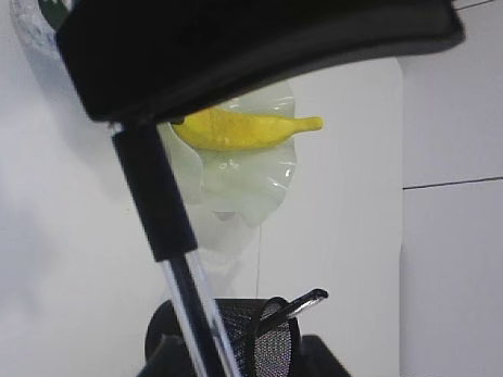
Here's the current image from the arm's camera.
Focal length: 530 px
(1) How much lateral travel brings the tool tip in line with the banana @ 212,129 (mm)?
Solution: left by 17
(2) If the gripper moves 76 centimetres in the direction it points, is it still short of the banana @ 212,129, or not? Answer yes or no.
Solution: no
